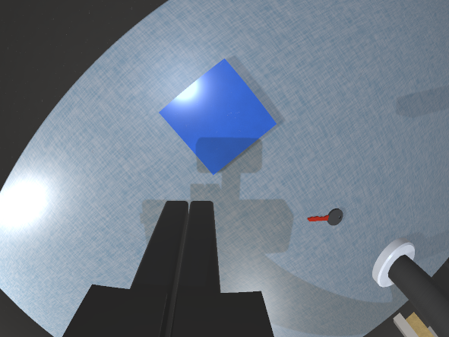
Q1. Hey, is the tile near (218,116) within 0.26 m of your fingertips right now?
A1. yes

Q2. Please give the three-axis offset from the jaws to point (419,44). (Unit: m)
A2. Looks like 0.32 m to the right, 0.19 m up and 0.11 m forward.

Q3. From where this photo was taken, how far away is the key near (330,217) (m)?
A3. Its depth is about 0.25 m.

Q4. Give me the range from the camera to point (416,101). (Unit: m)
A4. 0.21 m from the camera.

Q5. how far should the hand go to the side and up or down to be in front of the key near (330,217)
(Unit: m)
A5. The move is 0.16 m to the right and 0.06 m down.

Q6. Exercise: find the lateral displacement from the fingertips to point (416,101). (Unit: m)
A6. 0.30 m to the right, approximately.

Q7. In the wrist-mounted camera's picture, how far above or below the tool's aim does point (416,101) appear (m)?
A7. A correction of 0.10 m up.

